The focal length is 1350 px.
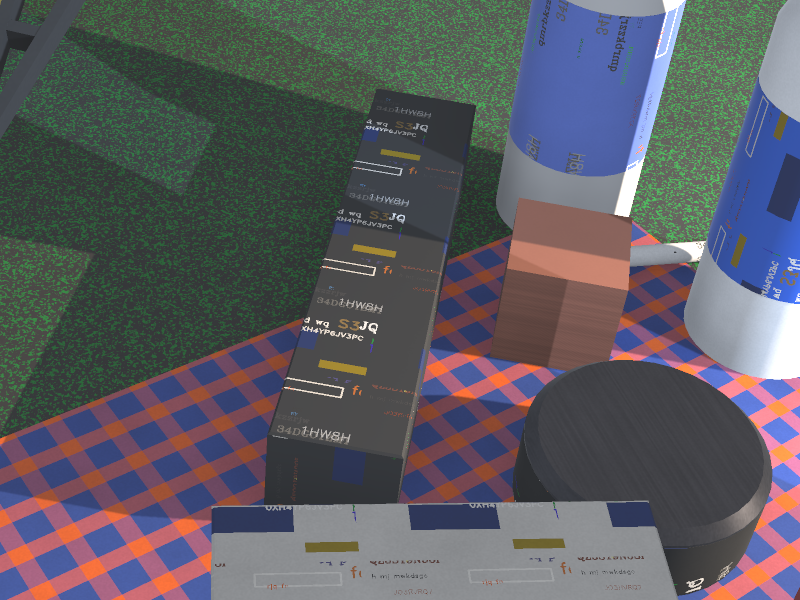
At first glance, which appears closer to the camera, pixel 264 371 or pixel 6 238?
pixel 264 371

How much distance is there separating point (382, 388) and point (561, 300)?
0.288ft

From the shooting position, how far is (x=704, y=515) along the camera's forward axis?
0.433 m

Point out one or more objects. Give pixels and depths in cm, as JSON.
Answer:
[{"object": "box", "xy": [372, 311], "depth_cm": 48.6}]

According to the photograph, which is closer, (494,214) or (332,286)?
(332,286)

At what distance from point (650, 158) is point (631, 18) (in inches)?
5.75

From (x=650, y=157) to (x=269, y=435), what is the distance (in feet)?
0.951

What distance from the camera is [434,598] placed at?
1.176 ft

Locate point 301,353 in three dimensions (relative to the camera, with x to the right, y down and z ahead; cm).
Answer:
(-3.4, 1.9, 46.6)

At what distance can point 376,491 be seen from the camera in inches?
17.61

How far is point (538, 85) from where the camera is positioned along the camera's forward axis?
0.545 meters

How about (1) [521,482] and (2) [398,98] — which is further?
(2) [398,98]

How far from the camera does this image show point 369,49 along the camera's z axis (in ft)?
2.294

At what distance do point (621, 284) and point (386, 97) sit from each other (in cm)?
15.3

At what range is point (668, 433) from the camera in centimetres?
45.9

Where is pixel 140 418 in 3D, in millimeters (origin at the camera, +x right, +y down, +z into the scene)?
(-94, 43, 488)

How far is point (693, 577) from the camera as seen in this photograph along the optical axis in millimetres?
441

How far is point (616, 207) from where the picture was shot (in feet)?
1.897
